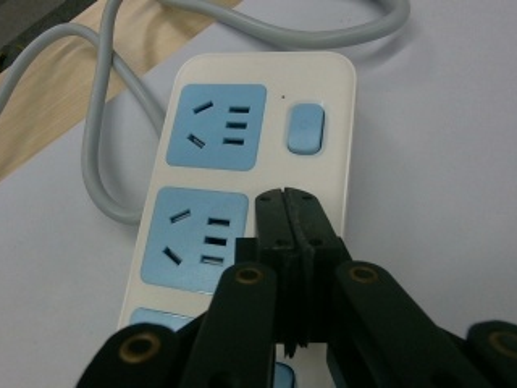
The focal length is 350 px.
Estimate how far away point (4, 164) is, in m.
0.215
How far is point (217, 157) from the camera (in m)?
0.125
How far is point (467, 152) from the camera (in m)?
0.136
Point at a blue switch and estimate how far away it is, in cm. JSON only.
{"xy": [306, 126], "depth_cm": 12.0}
